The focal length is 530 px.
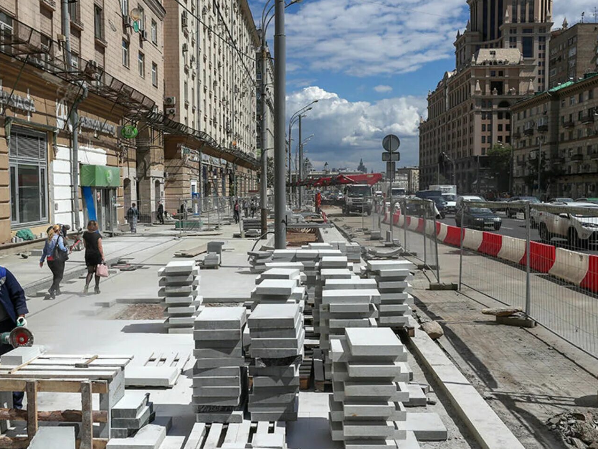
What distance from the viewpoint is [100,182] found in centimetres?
2443

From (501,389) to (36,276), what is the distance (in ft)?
38.2

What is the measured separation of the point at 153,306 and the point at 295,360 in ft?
21.3

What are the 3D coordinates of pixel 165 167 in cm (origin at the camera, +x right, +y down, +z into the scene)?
(-942, -401, 3732)

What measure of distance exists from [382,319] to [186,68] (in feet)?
122

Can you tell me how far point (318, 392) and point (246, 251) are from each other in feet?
47.0

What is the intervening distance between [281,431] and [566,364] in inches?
166

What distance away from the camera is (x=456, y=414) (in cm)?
547

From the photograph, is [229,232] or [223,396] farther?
[229,232]

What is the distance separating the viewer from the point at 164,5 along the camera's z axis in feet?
130

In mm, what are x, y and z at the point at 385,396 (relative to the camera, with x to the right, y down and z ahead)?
(685, 1366, 4328)

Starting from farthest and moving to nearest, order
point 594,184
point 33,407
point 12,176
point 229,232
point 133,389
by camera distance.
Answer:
point 594,184, point 229,232, point 12,176, point 133,389, point 33,407

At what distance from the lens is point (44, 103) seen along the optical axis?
19733 millimetres

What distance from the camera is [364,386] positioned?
4.34 meters

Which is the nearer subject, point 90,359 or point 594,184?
point 90,359

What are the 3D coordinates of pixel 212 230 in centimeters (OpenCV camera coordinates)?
(-514, 32, 3162)

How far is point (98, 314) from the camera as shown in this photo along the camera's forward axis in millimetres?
9899

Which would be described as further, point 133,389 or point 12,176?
point 12,176

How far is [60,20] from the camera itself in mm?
21595

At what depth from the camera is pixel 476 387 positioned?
6188 mm

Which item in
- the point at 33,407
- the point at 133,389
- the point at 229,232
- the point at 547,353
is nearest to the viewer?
the point at 33,407

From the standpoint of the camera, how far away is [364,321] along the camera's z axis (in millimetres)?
5775

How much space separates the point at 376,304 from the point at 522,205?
3999 millimetres
